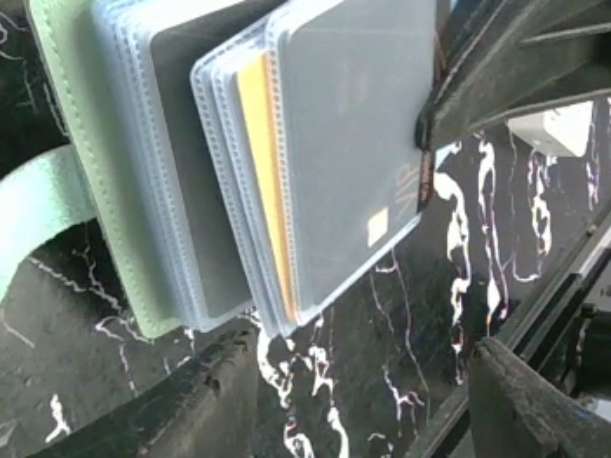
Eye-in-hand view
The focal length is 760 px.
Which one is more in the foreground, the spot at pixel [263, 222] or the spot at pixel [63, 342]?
The spot at pixel [263, 222]
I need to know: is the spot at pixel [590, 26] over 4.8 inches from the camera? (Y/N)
Y
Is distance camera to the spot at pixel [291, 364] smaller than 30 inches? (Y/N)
Y
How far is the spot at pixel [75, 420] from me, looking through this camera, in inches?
8.2 inches
